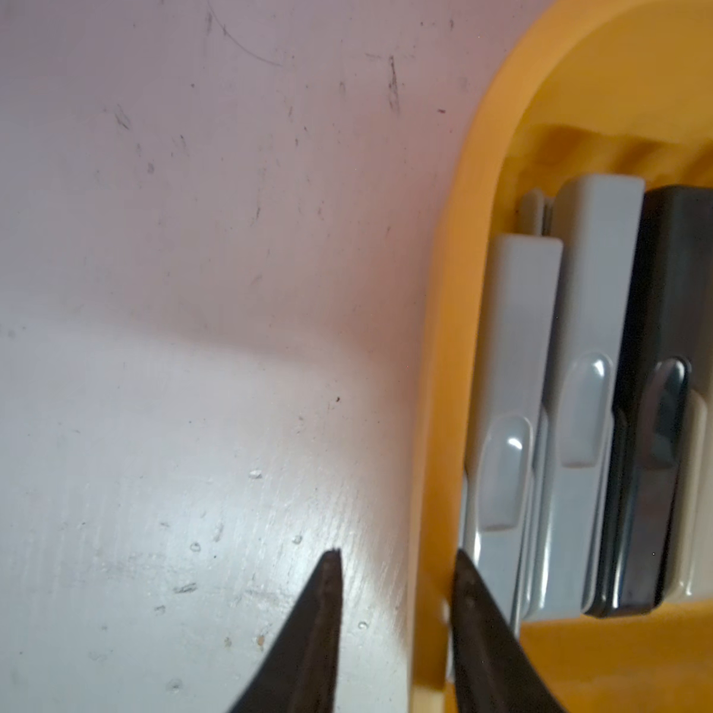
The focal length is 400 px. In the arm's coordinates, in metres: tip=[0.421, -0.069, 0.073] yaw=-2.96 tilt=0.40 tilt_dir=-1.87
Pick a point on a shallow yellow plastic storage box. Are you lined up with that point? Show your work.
Shallow yellow plastic storage box: at (704, 92)
Spot straight below the gripper: (391, 574)
Error right in the image ≈ 0.085 m
Error up in the image ≈ 0.113 m
Image right, in the arm's axes = (cos(yaw), sin(yaw)) = (cos(-2.96), sin(-2.96)) = (-0.984, -0.181)
Image up, in the arm's axes = (-sin(yaw), cos(yaw)) = (0.181, -0.984)
Move = error right · image right + error up · image up = 0.085 · (-0.984, -0.181) + 0.113 · (0.181, -0.984) = (-0.063, -0.127) m
New position = tip + move = (0.421, -0.069) + (-0.063, -0.127) = (0.358, -0.196) m
Length of the move = √((-0.063)² + (-0.127)²) = 0.142 m
Lined up (within 0.02 m)? 0.142 ≥ 0.02, so no
